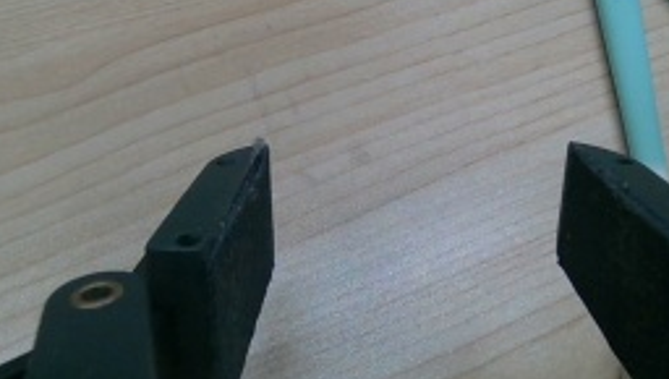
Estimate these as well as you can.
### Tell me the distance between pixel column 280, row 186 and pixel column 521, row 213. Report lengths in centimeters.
Around 6.5 centimeters.

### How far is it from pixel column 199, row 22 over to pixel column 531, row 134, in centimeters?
Around 10.6 centimeters.

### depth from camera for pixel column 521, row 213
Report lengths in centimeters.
Around 15.1 centimeters.

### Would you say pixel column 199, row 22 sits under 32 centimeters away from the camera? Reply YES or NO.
YES.

